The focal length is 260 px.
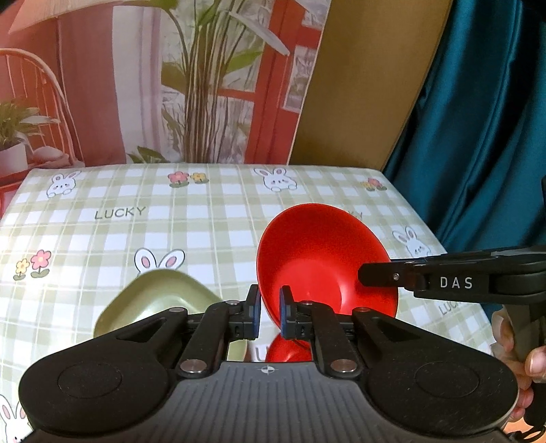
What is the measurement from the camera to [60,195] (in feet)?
1.221

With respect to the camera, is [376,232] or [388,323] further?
[376,232]

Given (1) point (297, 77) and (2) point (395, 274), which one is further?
(1) point (297, 77)

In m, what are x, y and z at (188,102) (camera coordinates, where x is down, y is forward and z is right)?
(-0.253, 0.445, -0.159)

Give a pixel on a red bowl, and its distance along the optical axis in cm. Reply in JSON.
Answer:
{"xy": [321, 259], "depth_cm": 21.5}

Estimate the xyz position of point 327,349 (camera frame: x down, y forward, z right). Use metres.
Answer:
(0.035, 0.067, 0.017)

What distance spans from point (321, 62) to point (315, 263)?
1.477 ft

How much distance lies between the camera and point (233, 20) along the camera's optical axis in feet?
1.083

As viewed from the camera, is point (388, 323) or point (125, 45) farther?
point (125, 45)

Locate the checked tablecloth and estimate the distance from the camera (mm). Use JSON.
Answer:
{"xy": [211, 218], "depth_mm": 412}

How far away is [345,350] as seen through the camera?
0.066m

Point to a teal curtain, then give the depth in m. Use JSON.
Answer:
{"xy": [477, 137], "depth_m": 0.437}

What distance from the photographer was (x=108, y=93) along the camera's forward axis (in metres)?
0.368

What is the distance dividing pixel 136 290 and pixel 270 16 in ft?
1.590

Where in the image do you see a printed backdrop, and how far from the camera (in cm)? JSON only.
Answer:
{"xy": [204, 85], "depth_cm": 42.5}

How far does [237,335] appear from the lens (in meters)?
0.100

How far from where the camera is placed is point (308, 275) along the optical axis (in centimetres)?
20.9

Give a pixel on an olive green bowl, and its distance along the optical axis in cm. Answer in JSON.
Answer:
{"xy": [160, 299], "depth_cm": 26.4}

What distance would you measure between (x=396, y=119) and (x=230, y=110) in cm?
42.7

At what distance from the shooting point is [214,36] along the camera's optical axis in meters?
0.346

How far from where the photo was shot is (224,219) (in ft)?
1.368

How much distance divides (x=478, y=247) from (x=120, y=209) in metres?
0.747
